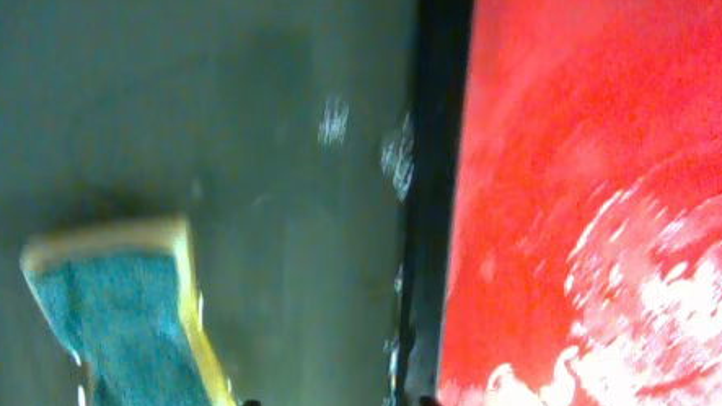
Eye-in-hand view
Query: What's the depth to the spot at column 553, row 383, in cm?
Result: ~23.7 cm.
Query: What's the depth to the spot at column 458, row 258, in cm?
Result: ~21.4 cm.
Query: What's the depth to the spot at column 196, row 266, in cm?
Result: ~19.8 cm.
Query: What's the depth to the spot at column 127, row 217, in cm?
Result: ~19.0 cm.
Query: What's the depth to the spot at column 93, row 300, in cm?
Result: ~17.2 cm.
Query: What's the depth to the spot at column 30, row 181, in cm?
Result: ~18.2 cm.
